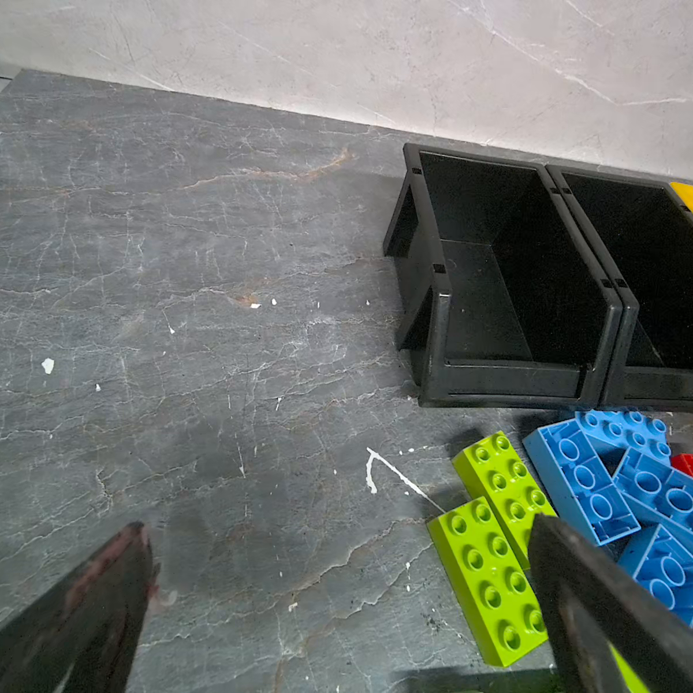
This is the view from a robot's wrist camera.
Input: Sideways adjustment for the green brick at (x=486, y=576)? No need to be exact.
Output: Maybe 3 in to the right.
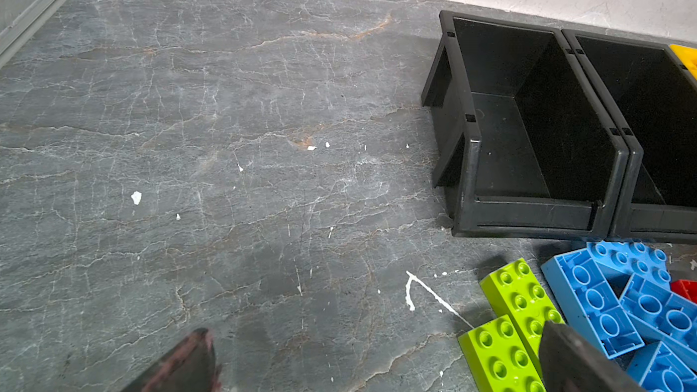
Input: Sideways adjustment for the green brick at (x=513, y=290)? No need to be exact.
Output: Maybe 4 in to the right.
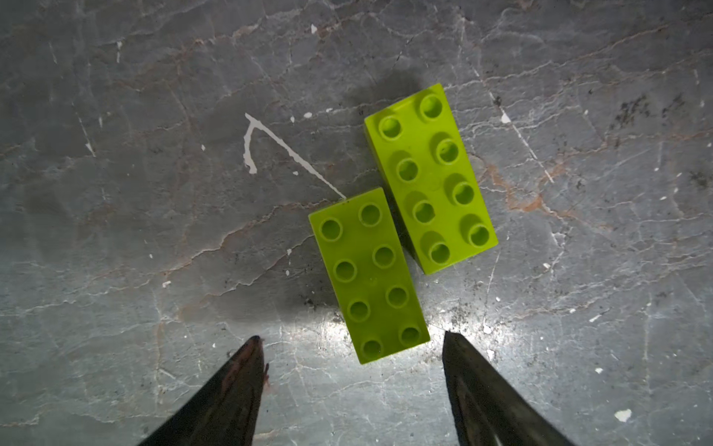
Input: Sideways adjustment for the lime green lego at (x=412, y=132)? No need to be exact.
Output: Maybe 1 in to the right.
